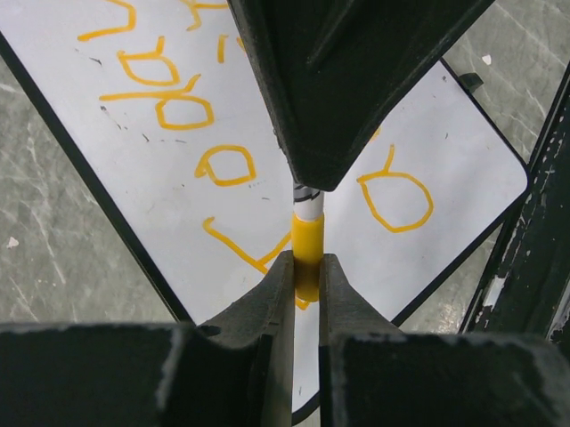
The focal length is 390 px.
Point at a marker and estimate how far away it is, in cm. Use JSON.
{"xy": [306, 230], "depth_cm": 13.1}
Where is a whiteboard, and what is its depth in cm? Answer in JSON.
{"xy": [136, 66], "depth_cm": 22.0}
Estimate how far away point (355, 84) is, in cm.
9.1
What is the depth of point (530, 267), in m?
0.350
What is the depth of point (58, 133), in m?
0.191
